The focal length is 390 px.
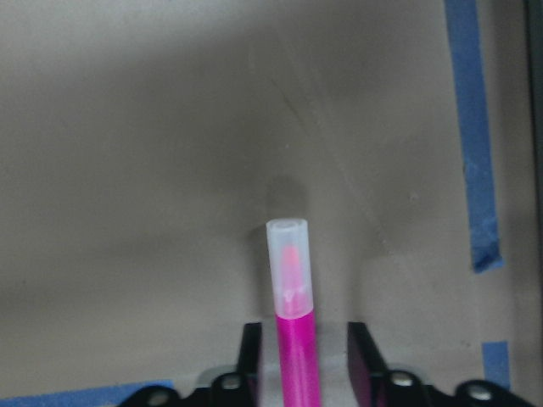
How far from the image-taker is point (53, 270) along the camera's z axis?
0.552 feet

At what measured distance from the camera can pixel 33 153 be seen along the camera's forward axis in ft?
0.516

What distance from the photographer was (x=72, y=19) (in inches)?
5.67

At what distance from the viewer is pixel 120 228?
0.161m

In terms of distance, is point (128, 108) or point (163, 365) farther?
point (163, 365)

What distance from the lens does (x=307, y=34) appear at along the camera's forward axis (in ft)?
0.453

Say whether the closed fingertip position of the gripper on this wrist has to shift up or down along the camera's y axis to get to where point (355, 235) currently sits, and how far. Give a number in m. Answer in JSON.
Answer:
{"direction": "up", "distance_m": 0.046}

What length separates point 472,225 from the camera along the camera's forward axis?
148 mm

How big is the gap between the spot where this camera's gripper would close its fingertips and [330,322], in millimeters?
14

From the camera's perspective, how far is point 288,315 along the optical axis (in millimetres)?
150

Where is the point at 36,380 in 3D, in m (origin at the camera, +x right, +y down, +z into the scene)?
(-0.110, 0.082, 0.182)

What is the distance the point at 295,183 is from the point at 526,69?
0.088 m

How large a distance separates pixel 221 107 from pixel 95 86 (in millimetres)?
49

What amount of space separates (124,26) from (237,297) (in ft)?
0.369

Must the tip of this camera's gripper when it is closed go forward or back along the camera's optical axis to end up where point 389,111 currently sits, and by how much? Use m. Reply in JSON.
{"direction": "back", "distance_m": 0.019}

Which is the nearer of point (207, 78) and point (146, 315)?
point (207, 78)

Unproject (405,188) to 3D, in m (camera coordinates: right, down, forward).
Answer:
(0.049, -0.006, 0.147)

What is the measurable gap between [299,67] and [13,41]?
10.8 centimetres

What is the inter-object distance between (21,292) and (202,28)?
0.136 m

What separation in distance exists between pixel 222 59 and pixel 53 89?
67 mm

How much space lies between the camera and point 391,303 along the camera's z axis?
158mm

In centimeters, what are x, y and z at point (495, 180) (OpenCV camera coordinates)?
(8.1, -0.9, 14.3)

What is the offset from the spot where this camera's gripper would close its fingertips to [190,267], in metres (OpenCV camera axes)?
(-0.047, -0.032, 0.002)

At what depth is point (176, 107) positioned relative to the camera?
0.148 m
